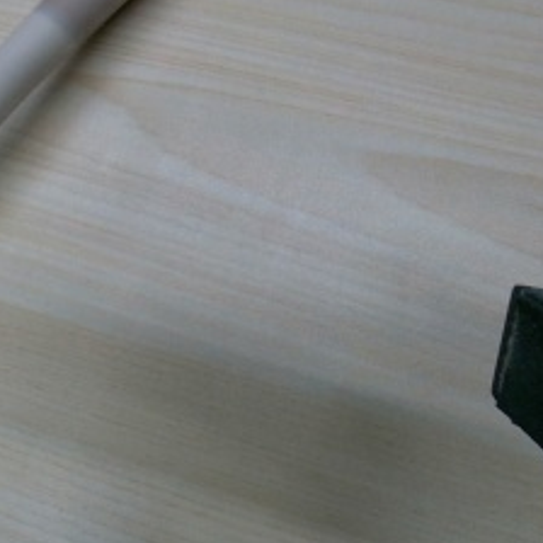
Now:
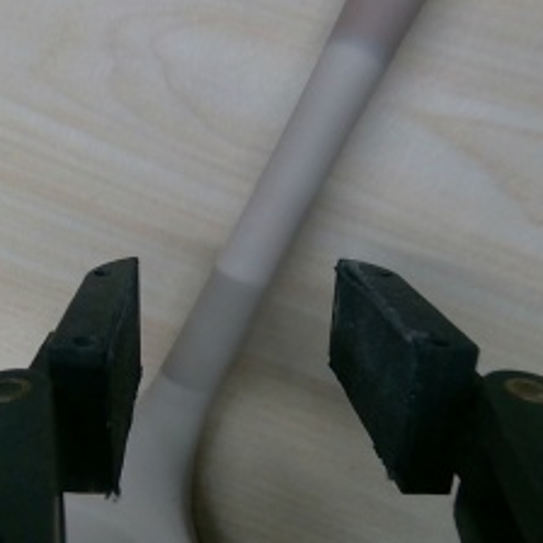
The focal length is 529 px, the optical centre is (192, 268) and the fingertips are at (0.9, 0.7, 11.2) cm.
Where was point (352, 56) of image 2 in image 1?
[41, 25]
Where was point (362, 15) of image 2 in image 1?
out of view
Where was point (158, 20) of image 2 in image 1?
out of view
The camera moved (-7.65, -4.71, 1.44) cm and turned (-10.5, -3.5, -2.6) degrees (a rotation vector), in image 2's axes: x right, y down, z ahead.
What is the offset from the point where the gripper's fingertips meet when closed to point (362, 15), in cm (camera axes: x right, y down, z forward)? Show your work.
In image 1: out of view, so can't triangulate
Depth ≈ 12.4 cm
Right of the camera = (x − centre x) × depth ÷ focal length = (362 − 192) × 12.4 ÷ 529 = 4.0 cm
Down from the camera = (y − centre y) × depth ÷ focal length = (15 − 268) × 12.4 ÷ 529 = -5.9 cm
Offset = (right, down, depth) − fingertips = (4.0, -5.9, 12.4) − (0.9, 0.7, 11.2) = (3.1, -6.6, 1.2) cm
Is that point where the fingertips would close? no
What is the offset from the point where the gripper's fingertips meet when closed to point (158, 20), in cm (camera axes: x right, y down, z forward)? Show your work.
In image 1: out of view, so can't triangulate
Depth ≈ 13.9 cm
Right of the camera = (x − centre x) × depth ÷ focal length = (158 − 192) × 13.9 ÷ 529 = -0.9 cm
Down from the camera = (y − centre y) × depth ÷ focal length = (20 − 268) × 13.9 ÷ 529 = -6.5 cm
Offset = (right, down, depth) − fingertips = (-0.9, -6.5, 13.9) − (0.9, 0.7, 11.2) = (-1.8, -7.2, 2.7) cm
Is that point where the fingertips would close? no
